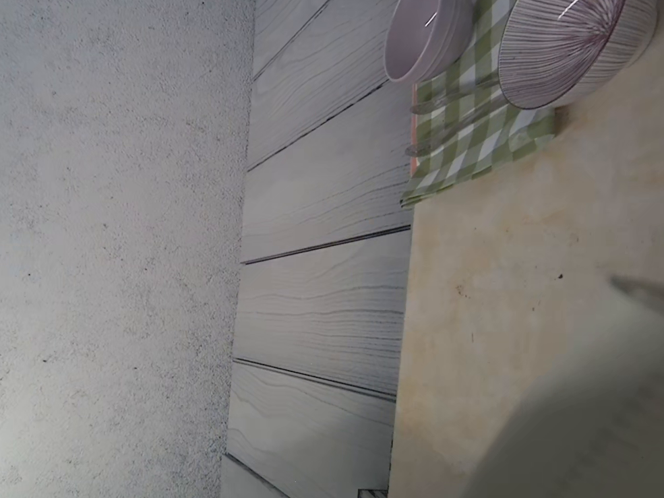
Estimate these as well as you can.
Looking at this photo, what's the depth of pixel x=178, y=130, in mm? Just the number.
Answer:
598
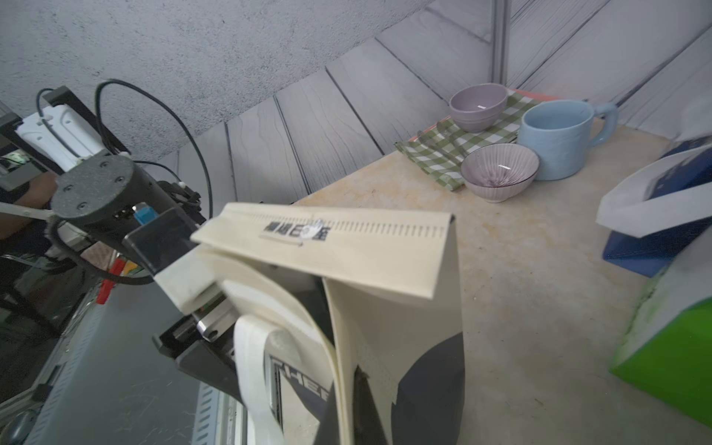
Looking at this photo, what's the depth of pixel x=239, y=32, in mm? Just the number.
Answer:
476
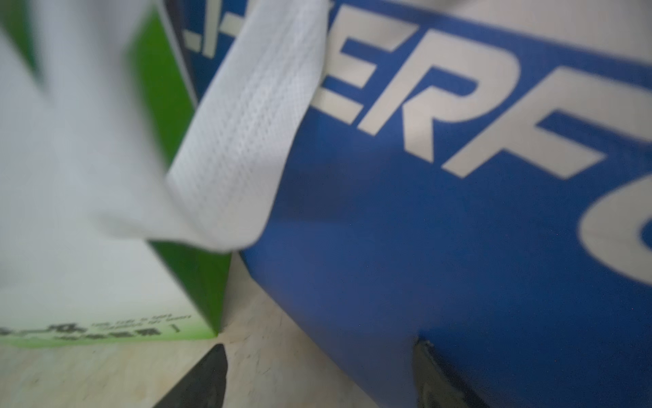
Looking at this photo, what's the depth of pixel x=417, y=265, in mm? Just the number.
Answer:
79
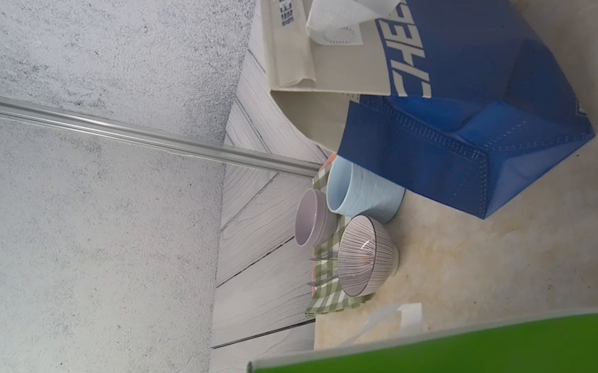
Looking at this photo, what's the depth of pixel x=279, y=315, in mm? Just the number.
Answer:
738
